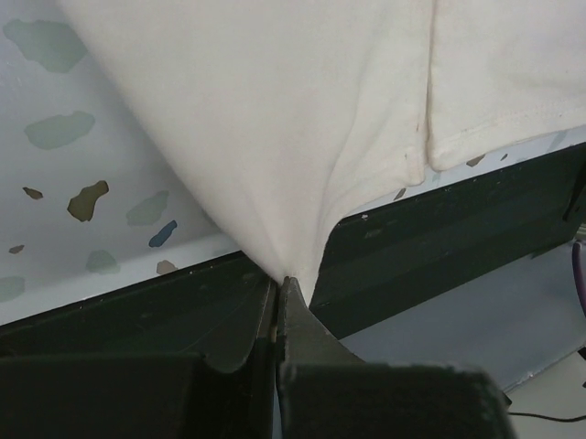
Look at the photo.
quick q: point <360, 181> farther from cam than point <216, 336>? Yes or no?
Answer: yes
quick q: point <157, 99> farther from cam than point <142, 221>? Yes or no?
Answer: no
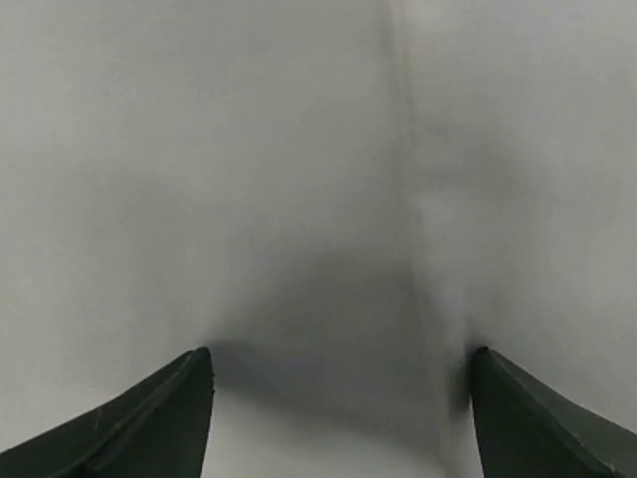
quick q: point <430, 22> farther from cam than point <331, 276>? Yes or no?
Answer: no
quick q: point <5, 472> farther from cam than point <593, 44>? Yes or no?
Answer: no
